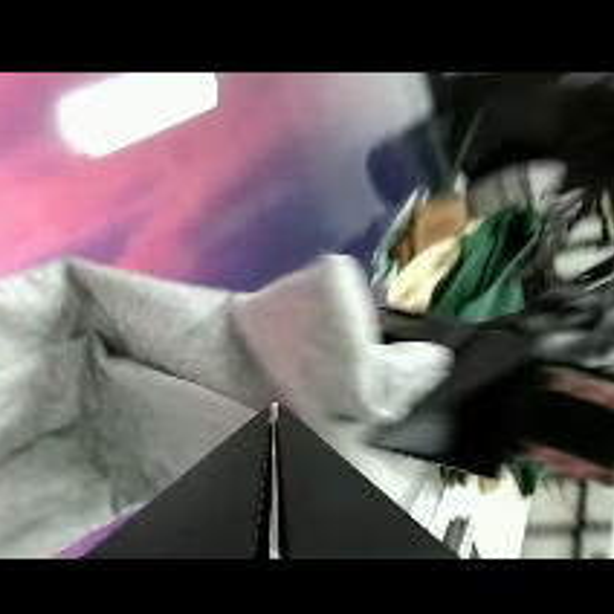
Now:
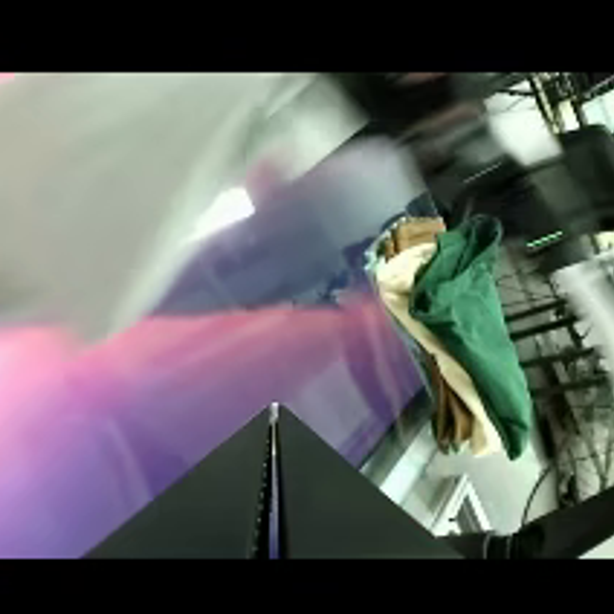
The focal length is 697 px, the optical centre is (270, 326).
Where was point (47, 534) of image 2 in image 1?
out of view
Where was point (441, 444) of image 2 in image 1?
[450, 471]
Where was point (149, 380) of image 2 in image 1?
[115, 514]
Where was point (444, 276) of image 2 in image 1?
[469, 291]
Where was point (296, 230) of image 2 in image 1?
[294, 241]
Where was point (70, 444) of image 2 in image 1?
out of view
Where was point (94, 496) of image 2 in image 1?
out of view
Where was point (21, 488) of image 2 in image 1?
out of view
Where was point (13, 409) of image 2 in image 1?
out of view
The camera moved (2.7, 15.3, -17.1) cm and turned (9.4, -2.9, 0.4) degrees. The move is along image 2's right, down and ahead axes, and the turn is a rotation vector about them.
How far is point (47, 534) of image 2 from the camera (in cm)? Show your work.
In image 1: out of view, so can't triangulate
Estimated depth: about 49.6 cm
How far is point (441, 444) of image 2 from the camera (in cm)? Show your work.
In image 1: (450, 471)
Lens distortion: small
Without the rotation = (450, 471) rotated by (-9.4, 2.9, -0.4) degrees = (500, 597)
Disparity in y = 597 - 444 = 153 px
Pixels from centre = 597 - 326 = 271 px
Depth = (focal length * move down - pixels from centre * move ahead) / disparity = (697 * 15.3 - 271 * (-17.1)) / 153 = (10664.1 - (-4634.1)) / 153 = 15298.2 / 153 = 100.0 cm
